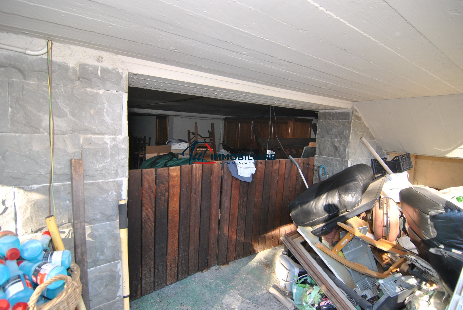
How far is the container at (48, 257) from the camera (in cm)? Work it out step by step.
Edge pixels: (29, 260), (68, 267)
Actual size ≈ 19.3 cm
Size in the image = √((68 − 29)² + (267 − 260)²) = 40 px
Focal length ≈ 230 px
Distance from the camera = focal length × actual size / size in the image = 230 × 19.3 / 40 = 111.0 cm
